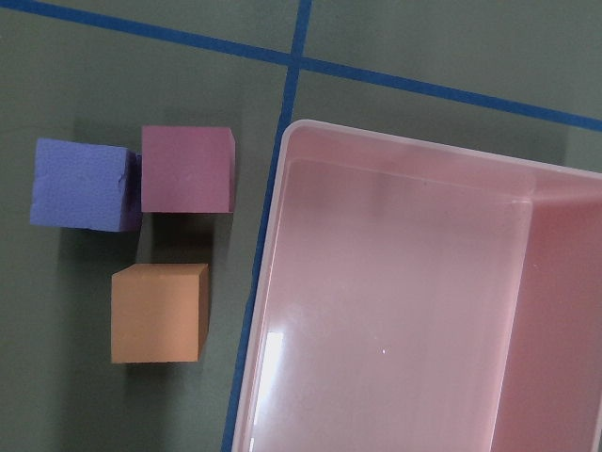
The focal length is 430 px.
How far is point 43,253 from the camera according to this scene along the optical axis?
1.148 ft

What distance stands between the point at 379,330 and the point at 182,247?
0.183 meters

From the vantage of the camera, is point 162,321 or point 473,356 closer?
point 162,321

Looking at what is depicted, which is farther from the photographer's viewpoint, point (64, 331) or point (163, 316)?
point (64, 331)

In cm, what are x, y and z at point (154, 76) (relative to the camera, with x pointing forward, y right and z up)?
(35.3, -11.9, 12.0)

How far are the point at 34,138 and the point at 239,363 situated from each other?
248 mm

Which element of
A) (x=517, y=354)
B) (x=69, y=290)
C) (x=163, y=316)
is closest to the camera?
(x=163, y=316)

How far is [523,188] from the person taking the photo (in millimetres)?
354

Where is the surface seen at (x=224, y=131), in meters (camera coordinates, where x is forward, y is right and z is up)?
(0.304, -0.054, 0.065)

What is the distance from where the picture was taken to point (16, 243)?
34.8 cm

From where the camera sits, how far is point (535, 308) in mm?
365

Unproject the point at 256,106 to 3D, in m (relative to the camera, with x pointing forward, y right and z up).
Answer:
(0.362, -0.037, 0.098)

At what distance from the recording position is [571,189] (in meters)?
0.326

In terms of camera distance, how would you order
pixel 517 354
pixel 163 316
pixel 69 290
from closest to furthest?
pixel 163 316, pixel 69 290, pixel 517 354

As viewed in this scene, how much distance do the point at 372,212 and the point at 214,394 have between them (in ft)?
0.670

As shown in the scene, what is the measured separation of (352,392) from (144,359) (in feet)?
0.585

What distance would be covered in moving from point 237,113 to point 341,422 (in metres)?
0.279

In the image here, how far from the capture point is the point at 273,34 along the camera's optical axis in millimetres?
360

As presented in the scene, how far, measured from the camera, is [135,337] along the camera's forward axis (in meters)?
0.301

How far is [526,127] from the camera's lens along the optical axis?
1.262 ft

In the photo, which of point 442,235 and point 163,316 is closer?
point 163,316

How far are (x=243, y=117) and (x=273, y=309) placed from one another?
16.3 centimetres

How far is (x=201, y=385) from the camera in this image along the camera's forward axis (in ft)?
1.203
